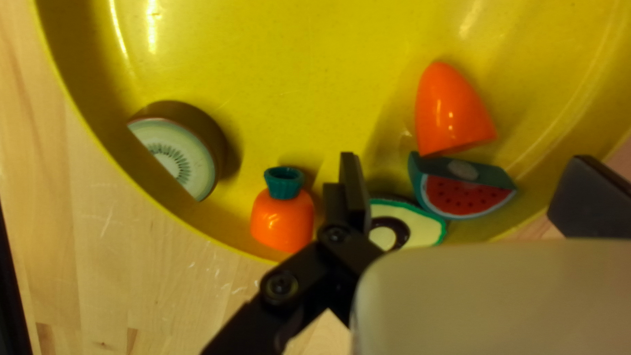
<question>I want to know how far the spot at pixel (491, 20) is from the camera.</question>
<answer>approximately 5.9 in</answer>
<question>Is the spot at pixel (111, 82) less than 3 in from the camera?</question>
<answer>no</answer>
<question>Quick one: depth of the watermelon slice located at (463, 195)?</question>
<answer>approximately 6.8 in</answer>
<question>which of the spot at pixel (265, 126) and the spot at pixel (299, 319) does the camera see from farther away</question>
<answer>the spot at pixel (265, 126)</answer>
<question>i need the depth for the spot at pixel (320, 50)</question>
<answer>approximately 6.2 in</answer>
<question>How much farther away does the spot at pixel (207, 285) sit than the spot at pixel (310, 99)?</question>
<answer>approximately 3.1 in</answer>
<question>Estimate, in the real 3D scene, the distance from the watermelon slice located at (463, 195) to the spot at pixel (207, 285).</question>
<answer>approximately 7.1 in</answer>
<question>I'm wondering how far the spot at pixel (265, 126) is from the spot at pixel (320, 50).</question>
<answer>approximately 1.8 in</answer>
